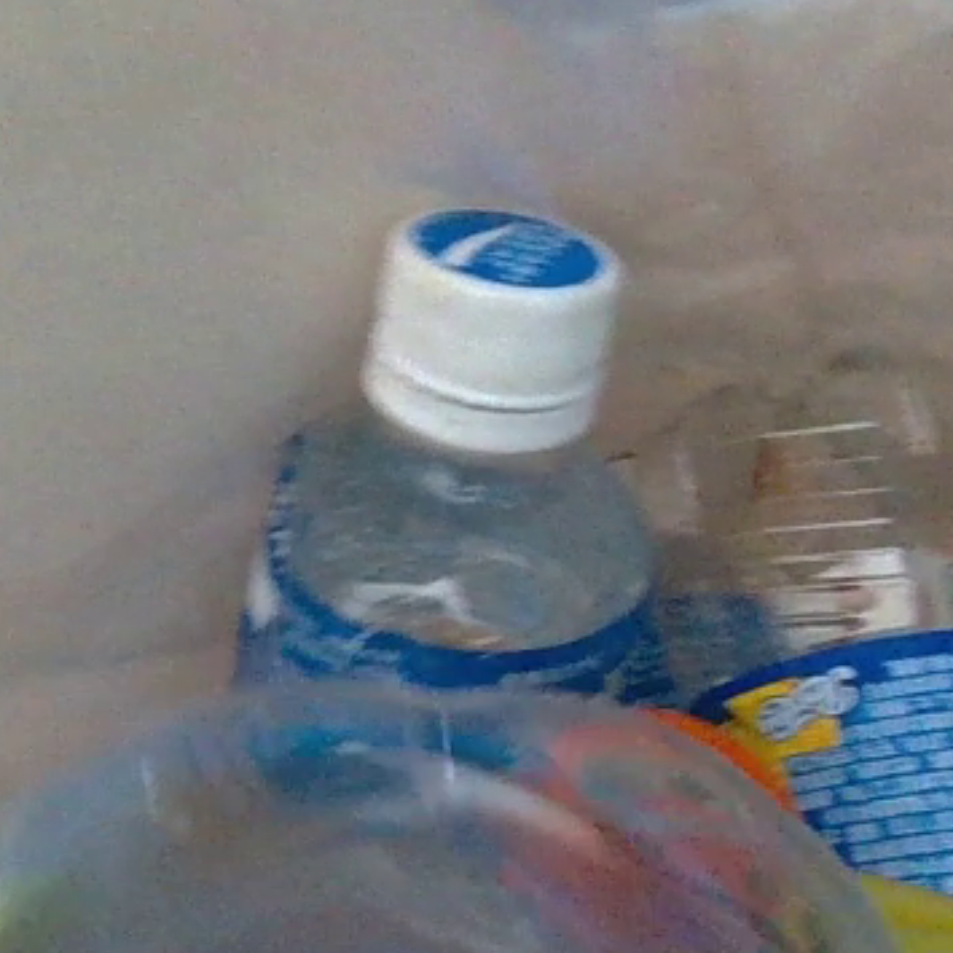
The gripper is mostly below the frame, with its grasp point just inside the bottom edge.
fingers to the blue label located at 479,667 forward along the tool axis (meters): 0.045
